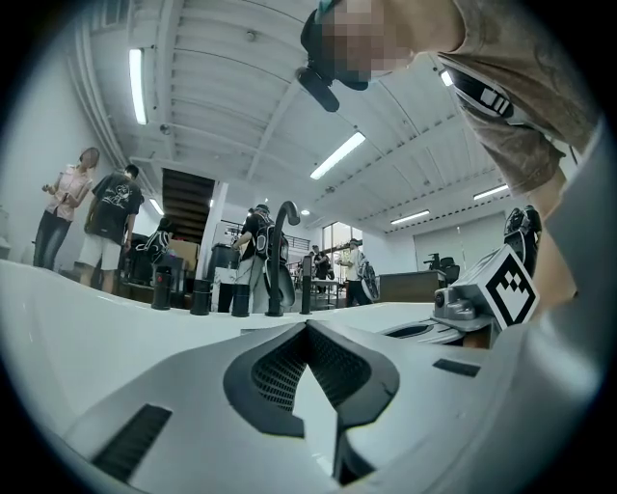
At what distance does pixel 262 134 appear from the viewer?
197.6 cm

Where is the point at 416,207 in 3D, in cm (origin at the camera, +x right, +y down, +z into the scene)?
(303.1, -109.3, 344.8)

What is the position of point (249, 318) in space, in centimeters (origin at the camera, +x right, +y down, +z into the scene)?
(-14.9, 18.1, 33.0)

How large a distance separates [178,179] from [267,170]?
83.39 inches

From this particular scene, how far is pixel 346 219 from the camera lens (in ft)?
15.300

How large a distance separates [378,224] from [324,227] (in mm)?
2218

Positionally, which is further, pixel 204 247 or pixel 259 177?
pixel 259 177

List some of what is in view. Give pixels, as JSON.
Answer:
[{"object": "tub", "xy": [106, 333]}]

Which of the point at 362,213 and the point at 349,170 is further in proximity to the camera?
the point at 362,213

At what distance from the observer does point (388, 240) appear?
5546 mm

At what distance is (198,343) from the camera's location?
23.9cm

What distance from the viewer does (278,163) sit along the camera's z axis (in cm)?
263.5

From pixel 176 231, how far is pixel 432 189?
6863mm

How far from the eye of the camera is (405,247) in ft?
16.494

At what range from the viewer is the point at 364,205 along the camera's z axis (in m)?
4.037

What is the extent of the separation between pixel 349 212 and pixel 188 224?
4.779m

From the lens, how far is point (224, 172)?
8.441ft

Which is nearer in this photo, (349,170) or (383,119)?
(383,119)
